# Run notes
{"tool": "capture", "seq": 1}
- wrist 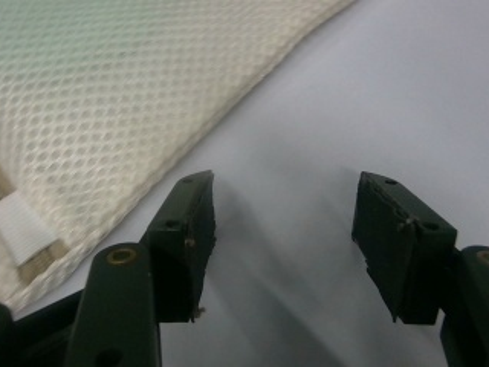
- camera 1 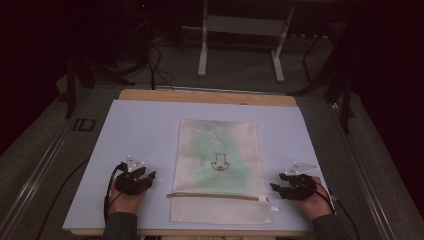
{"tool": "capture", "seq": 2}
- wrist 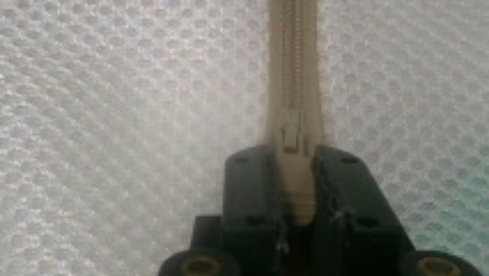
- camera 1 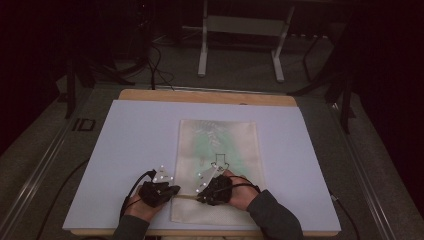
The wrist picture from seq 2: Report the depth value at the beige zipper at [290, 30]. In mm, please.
The beige zipper at [290, 30] sits 110 mm from the camera.
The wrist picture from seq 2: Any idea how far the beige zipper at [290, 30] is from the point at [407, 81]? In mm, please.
A straight line from the beige zipper at [290, 30] to the point at [407, 81] would be 34 mm long.
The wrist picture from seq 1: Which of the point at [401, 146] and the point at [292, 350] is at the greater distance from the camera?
Between the point at [401, 146] and the point at [292, 350], the greater distance from the camera belongs to the point at [401, 146].
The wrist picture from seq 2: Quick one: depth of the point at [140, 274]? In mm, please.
The point at [140, 274] has a depth from the camera of 109 mm.
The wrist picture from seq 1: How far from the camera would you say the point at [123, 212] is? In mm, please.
The distance from the camera to the point at [123, 212] is 114 mm.
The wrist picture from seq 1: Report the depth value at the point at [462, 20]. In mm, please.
The point at [462, 20] is at a depth of 153 mm.
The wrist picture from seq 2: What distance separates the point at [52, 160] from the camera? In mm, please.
The point at [52, 160] appears at a camera distance of 118 mm.
